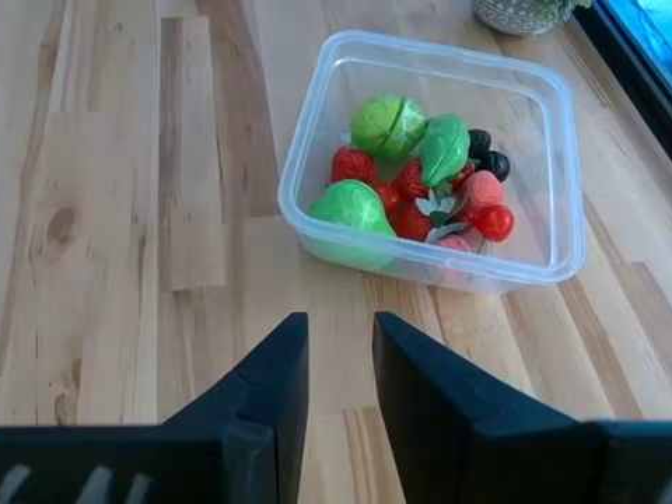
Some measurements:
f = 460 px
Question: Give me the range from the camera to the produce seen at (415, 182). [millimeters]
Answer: About 302 mm from the camera.

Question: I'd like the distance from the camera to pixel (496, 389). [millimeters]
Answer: 70 mm, roughly.

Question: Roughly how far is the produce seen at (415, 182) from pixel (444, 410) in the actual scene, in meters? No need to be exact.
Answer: It's about 0.25 m.

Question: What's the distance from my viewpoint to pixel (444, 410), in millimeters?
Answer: The depth is 67 mm.

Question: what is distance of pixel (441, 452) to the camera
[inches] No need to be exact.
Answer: Around 3 in.

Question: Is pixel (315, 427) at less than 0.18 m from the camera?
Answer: No.

